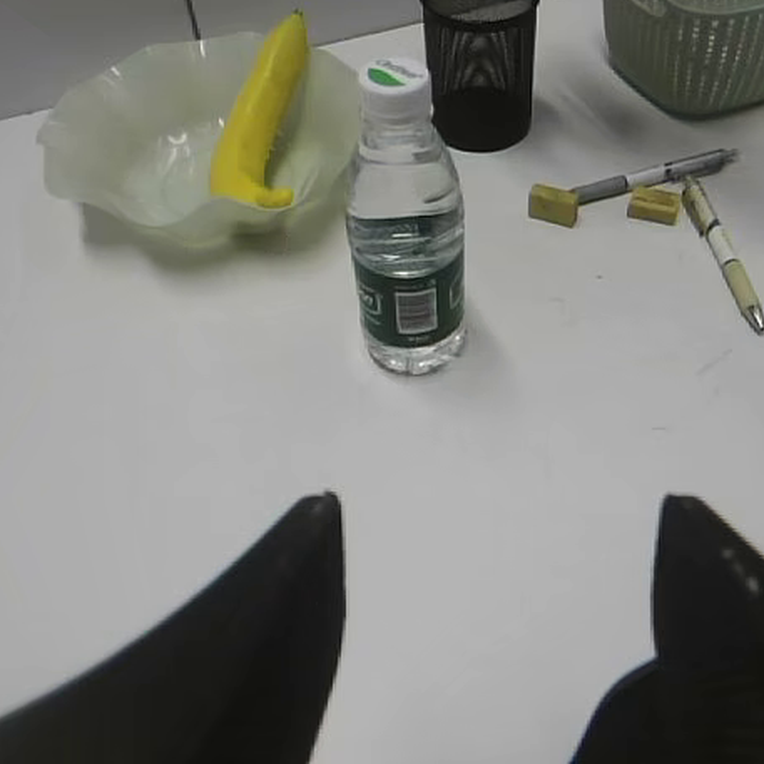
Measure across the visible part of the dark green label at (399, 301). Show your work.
Actual size ≈ 5.3 cm
Endpoints: (362, 303), (464, 299)
Apparent size = √((464 − 362)² + (303 − 299)²) = 102 px
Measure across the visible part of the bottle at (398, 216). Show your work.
Actual size ≈ 5.4 cm
Endpoints: (348, 216), (462, 216)
Apparent size = 462 − 348 = 114 px
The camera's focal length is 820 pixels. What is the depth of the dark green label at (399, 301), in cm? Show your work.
Distance from the camera = focal length × actual size / apparent size = 820 × 5.3 / 102 = 42.6 cm
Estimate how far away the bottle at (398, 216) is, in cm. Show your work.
Distance from the camera = focal length × actual size / apparent size = 820 × 5.4 / 114 = 38.8 cm
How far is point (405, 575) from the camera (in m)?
0.376
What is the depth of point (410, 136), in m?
0.361
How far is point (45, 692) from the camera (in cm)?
34.2
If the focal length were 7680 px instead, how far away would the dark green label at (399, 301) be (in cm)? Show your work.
Distance from the camera = focal length × actual size / apparent size = 7680 × 5.3 / 102 = 399.1 cm
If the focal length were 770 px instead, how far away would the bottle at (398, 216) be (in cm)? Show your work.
Distance from the camera = focal length × actual size / apparent size = 770 × 5.4 / 114 = 36.5 cm
